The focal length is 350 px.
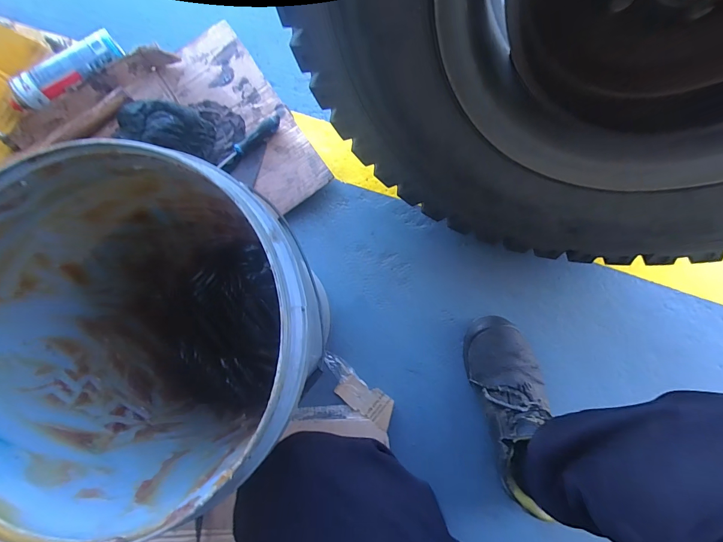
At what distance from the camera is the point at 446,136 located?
0.412 metres

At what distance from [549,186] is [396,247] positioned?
27.7 cm

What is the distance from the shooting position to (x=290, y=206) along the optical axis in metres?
0.650

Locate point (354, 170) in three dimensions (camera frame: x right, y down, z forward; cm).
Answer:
(-1.3, -19.1, 67.1)

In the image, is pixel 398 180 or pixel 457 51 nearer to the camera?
pixel 457 51

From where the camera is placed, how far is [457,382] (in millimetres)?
609

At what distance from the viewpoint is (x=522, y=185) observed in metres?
0.436

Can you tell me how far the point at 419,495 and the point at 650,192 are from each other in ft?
1.390

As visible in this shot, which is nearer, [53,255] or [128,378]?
[53,255]

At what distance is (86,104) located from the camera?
2.391ft

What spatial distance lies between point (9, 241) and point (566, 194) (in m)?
0.606

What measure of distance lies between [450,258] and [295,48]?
0.402 meters

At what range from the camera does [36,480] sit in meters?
0.297

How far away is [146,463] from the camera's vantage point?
0.364 metres

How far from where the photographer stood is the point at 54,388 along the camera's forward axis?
0.377 m

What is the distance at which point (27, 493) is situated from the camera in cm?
28.6

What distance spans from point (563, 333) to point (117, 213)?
2.213 ft

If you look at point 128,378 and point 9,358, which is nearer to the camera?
point 9,358

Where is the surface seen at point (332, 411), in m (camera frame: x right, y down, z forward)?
(-0.049, 0.242, 0.611)

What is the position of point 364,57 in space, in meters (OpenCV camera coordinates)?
(0.003, -0.218, 0.358)

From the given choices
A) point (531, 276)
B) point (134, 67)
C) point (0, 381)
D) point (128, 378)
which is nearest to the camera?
point (0, 381)

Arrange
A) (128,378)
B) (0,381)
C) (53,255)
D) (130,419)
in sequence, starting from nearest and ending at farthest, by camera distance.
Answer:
1. (0,381)
2. (53,255)
3. (130,419)
4. (128,378)

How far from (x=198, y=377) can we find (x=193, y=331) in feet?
0.257
